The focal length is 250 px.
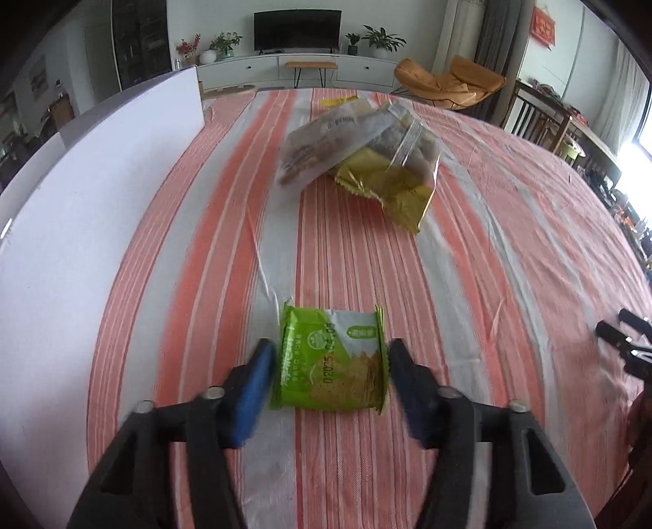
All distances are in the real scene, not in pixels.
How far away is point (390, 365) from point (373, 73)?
9.009ft

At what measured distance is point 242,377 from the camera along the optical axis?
8.1 cm

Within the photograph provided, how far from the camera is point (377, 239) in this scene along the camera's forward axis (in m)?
0.17

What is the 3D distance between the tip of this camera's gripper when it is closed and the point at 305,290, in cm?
3.6

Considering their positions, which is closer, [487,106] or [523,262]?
[523,262]

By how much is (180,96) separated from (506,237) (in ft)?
1.29

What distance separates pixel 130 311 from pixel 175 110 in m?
0.24

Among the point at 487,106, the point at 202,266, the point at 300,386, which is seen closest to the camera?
the point at 300,386

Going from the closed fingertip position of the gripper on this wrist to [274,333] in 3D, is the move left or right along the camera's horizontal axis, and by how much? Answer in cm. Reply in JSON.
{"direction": "left", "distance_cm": 2.9}

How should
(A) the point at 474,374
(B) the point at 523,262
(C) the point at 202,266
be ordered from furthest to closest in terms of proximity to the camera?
(B) the point at 523,262 > (C) the point at 202,266 > (A) the point at 474,374

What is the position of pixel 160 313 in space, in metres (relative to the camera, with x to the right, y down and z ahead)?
(-0.105, 0.021, 0.130)

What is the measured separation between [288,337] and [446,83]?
79.94 inches

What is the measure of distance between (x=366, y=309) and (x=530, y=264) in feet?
0.55

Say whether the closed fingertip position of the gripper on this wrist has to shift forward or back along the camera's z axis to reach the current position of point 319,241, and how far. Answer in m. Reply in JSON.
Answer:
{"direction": "forward", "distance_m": 0.038}

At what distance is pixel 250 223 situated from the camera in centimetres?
17.4

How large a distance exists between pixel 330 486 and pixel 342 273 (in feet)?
0.40

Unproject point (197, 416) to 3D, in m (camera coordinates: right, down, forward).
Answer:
(-0.040, 0.041, 0.060)

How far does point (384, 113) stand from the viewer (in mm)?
162

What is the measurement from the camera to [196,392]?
0.354ft

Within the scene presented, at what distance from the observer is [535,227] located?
0.684 feet

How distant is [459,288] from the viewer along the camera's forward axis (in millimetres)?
155

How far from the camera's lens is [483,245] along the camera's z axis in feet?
0.59

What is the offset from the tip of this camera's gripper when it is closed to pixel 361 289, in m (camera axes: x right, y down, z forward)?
(0.019, -0.029, 0.019)

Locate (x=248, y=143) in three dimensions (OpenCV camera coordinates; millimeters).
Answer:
(-92, -155, 245)

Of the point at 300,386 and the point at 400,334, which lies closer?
the point at 300,386

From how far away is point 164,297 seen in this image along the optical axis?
5.35 inches
